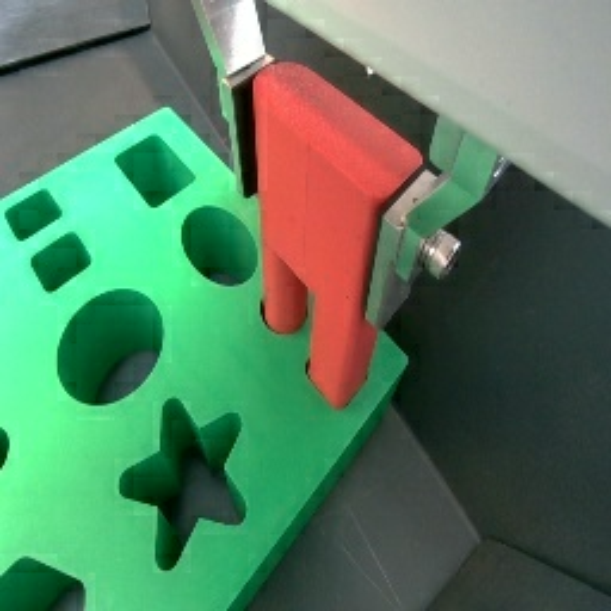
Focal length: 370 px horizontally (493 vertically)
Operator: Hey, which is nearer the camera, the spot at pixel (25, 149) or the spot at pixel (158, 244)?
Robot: spot at pixel (158, 244)
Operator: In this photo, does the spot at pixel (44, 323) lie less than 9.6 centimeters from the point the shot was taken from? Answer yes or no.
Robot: no
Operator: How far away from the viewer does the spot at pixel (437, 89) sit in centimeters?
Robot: 7.2
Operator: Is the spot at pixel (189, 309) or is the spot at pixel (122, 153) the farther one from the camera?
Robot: spot at pixel (122, 153)
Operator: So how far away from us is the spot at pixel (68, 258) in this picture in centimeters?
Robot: 23.0
